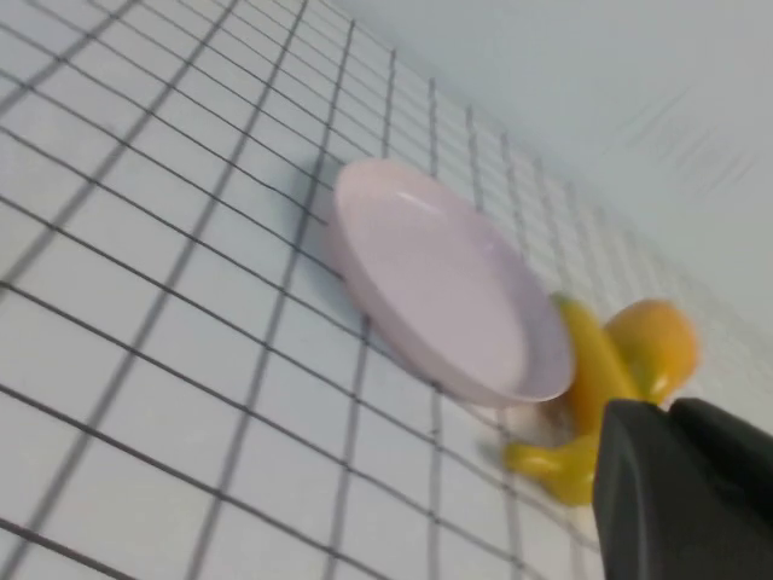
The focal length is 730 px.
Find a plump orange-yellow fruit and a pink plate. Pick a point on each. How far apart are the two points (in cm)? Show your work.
Plump orange-yellow fruit: pixel (654, 337), depth ~ 48.9 cm
Pink plate: pixel (452, 296), depth ~ 45.3 cm
Difference across the image ~ 14.0 cm
Depth difference = 48.9 - 45.3 = 3.6 cm
Straight-line distance = sqrt(difference across the image**2 + depth difference**2) = sqrt(14.0**2 + 3.6**2) = 14.5 cm
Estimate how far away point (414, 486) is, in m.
0.318
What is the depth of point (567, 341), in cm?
46.8
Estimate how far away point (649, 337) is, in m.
0.489
